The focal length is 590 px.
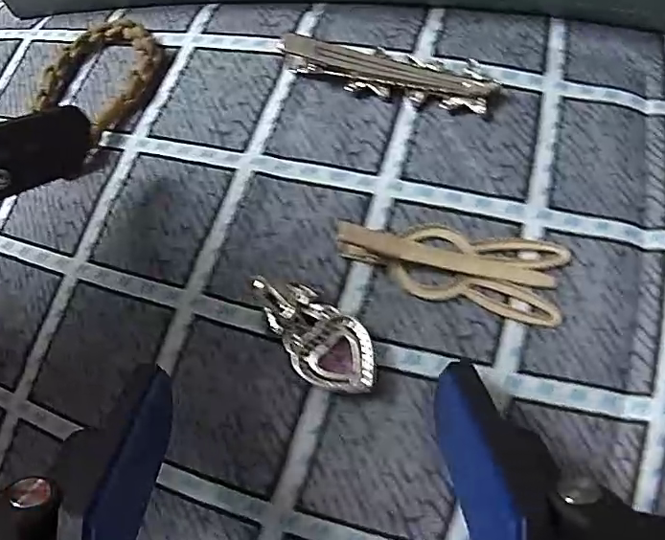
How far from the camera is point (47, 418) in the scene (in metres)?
0.140

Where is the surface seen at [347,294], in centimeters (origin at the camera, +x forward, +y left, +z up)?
(14.2, -0.4, -0.6)

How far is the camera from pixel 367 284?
0.466 ft

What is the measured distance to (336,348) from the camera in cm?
13.6

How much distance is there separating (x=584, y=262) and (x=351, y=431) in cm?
6.8

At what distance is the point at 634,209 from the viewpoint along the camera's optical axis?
13.9 cm

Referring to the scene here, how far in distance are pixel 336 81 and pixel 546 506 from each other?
133 millimetres

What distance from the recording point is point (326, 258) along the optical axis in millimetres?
147

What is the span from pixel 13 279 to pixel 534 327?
14.6 cm

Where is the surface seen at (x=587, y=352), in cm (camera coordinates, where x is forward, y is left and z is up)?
(12.7, -5.9, -2.0)

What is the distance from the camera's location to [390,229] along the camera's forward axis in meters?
0.147

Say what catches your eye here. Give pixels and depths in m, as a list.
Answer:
- heart pendant (329, 343): 0.136 m
- beige bow clip (456, 265): 0.138 m
- checked tablecloth (651, 171): 0.141 m
- silver clip (394, 76): 0.161 m

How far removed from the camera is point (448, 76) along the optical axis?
0.516 feet

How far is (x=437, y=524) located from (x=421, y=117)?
0.105m

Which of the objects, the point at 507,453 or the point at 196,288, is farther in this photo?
the point at 196,288

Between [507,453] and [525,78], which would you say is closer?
[507,453]

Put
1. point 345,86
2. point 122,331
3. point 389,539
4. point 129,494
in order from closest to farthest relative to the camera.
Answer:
point 129,494 → point 389,539 → point 122,331 → point 345,86

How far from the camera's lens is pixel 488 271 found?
137 millimetres
